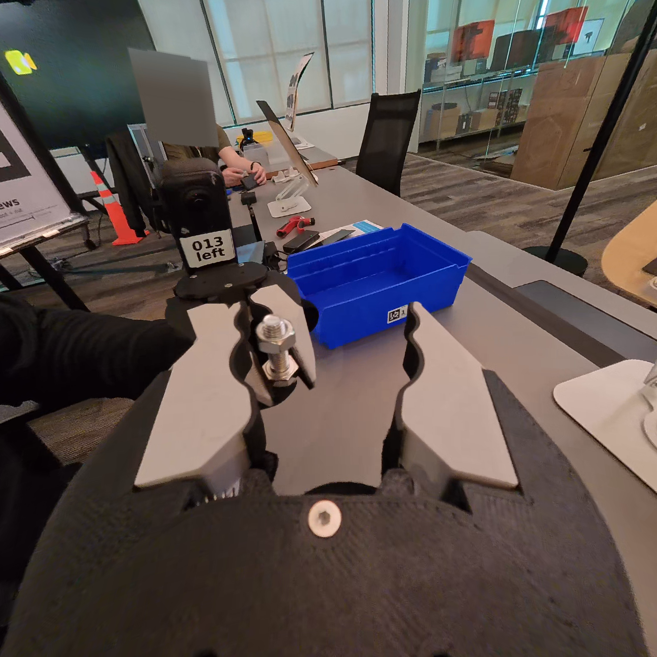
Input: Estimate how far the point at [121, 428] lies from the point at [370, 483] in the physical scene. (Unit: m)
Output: 0.314 meters
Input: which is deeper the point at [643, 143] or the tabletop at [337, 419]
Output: The point at [643, 143]
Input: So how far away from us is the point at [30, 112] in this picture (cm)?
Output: 246.9 centimeters
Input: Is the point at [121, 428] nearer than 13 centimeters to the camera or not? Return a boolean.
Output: True
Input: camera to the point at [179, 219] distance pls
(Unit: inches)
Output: 7.9 inches
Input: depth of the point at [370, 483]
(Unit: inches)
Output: 12.7 inches
